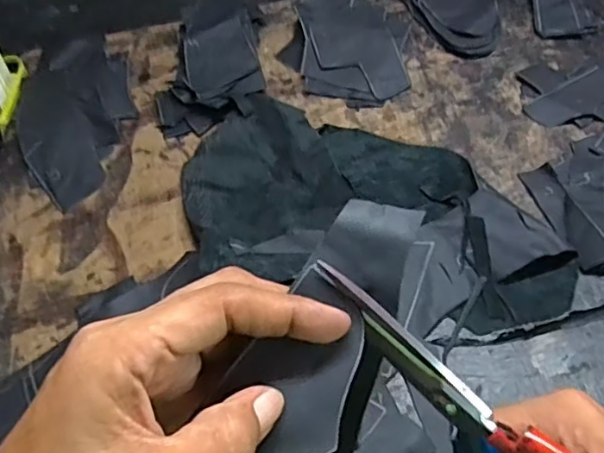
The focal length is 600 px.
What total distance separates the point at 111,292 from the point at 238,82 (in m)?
0.242

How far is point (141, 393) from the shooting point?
195 millimetres

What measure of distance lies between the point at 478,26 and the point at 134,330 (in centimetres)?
53.3

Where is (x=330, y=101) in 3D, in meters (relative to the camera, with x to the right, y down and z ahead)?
(0.029, -0.128, 0.606)

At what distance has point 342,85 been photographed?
60.9 centimetres

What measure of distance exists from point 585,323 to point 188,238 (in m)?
0.331

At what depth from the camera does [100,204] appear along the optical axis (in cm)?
57.2

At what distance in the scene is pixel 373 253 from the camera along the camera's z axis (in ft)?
0.757

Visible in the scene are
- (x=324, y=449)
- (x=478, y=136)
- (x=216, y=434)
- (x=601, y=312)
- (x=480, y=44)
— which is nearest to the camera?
(x=216, y=434)

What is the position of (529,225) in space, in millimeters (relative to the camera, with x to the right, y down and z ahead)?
(181, -1, 460)

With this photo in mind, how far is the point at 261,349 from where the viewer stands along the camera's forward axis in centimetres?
22.4

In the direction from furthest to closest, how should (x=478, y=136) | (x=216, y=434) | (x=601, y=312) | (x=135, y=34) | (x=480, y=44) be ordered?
(x=135, y=34) > (x=480, y=44) > (x=478, y=136) > (x=601, y=312) > (x=216, y=434)

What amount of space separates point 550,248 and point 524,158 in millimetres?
115

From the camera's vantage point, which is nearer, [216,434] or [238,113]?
[216,434]

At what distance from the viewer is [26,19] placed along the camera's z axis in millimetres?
765

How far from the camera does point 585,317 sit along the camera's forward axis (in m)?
0.432

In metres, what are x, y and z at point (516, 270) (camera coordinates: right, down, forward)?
(0.167, 0.034, 0.453)

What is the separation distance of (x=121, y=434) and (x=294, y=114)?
0.426m

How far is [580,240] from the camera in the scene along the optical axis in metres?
0.464

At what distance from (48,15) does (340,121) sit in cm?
41.2

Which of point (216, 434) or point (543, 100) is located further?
point (543, 100)

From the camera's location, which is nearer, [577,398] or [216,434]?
[216,434]

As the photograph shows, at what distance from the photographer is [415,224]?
9.11 inches
